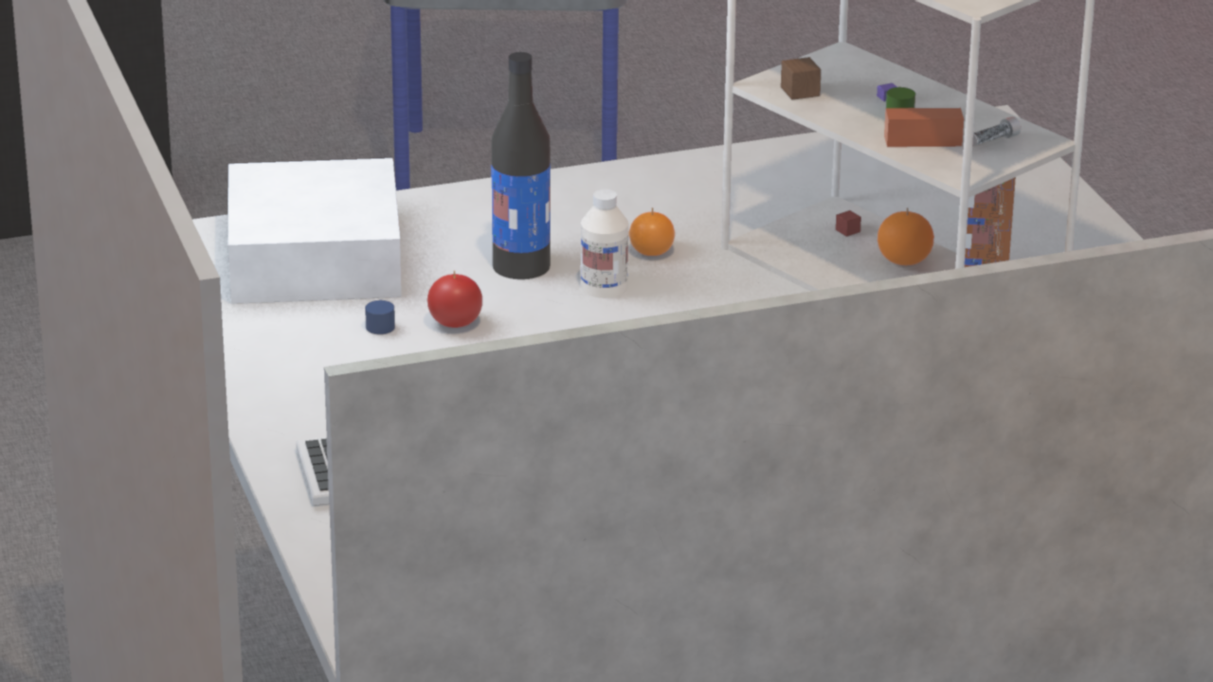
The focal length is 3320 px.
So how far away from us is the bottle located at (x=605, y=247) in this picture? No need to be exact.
Around 14 feet.
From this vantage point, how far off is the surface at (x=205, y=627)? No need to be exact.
Roughly 11 feet from the viewpoint.
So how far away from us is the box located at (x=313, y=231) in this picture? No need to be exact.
I'd estimate 14 feet.
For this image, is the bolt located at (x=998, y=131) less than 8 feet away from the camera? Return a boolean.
false
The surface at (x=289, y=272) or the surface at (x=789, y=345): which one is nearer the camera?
Closer: the surface at (x=789, y=345)
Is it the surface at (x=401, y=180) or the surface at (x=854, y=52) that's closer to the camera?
I'd say the surface at (x=854, y=52).
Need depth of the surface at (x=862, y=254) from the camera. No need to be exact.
I'd estimate 14 feet.
